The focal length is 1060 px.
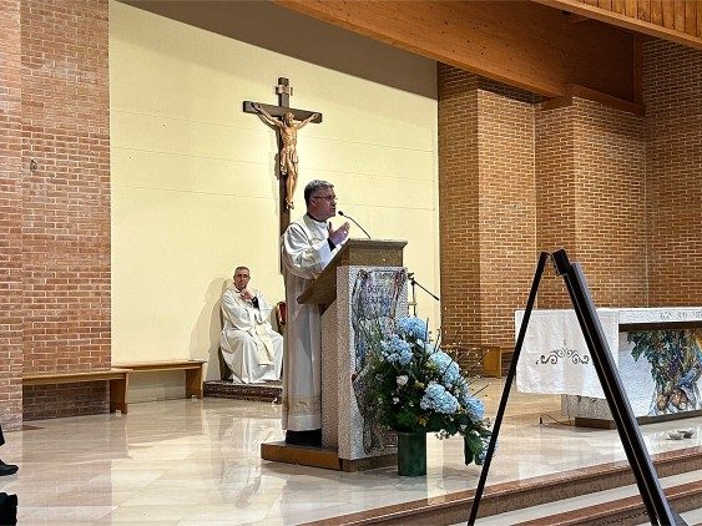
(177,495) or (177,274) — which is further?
(177,274)

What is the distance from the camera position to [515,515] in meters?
5.16

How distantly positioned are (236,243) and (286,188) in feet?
2.84

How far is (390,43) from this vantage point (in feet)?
37.2

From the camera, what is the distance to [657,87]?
14.4m

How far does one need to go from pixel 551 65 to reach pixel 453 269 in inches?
113

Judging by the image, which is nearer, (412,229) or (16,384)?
(16,384)

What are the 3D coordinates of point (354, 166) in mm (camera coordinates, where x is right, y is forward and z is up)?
(45, 12615, 1145)

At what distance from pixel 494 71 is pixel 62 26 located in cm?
520

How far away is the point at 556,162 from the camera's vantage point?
536 inches

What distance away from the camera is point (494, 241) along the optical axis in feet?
43.6

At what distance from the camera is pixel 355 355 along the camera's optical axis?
575 centimetres

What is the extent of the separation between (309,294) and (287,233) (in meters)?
0.40

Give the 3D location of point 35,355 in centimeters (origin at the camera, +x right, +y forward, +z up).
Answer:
(-271, 924, -80)

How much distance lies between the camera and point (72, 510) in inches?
196

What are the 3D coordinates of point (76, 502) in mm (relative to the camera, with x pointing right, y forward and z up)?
(-1319, 5170, -1155)

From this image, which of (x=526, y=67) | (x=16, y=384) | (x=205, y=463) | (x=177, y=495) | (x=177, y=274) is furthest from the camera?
(x=526, y=67)

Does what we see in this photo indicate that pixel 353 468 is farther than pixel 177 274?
No

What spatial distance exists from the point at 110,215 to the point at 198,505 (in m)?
5.38

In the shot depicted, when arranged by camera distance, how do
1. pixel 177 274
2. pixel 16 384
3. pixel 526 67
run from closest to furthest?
pixel 16 384, pixel 177 274, pixel 526 67

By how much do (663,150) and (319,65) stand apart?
510 cm

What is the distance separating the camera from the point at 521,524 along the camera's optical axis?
495 cm

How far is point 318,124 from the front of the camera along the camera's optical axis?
40.2 ft
